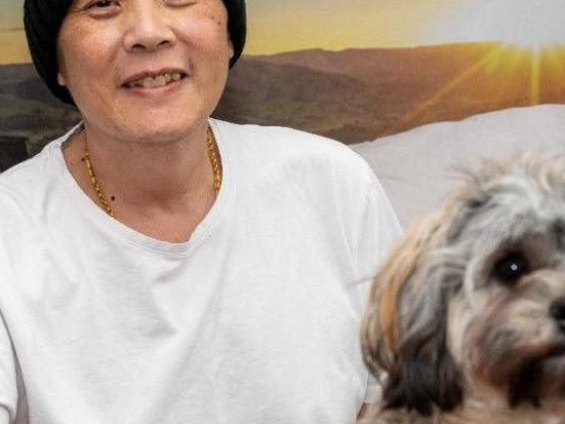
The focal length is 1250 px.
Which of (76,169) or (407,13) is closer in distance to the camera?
(76,169)

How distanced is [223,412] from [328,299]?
0.77 ft

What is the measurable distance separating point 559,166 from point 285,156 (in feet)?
2.47

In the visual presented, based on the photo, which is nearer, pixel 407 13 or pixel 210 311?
pixel 210 311

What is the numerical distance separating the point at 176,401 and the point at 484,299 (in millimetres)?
715

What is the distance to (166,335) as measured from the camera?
6.10ft

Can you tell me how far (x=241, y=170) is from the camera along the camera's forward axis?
200cm

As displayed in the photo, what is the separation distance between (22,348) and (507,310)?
0.81 m

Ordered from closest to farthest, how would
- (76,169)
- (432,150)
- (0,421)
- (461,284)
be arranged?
(461,284)
(0,421)
(76,169)
(432,150)

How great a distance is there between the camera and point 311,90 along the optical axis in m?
3.23

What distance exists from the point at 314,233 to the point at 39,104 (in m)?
1.49

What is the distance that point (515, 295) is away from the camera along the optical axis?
124cm

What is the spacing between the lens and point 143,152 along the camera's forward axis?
1.90 meters

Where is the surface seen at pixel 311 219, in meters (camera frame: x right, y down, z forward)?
(0.04, 0.01, 1.97)

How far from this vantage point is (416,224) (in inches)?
52.7

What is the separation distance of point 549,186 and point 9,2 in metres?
2.22

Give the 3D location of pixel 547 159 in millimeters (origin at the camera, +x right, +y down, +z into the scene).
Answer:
(277, -55, 1337)

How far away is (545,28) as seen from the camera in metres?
3.26

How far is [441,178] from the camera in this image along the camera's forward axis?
2845mm

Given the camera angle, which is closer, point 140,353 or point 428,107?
point 140,353

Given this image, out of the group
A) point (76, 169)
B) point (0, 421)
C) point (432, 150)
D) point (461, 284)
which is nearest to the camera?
point (461, 284)

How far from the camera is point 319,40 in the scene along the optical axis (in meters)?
3.23

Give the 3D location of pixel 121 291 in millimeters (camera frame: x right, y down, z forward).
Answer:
(-242, 119, 1867)
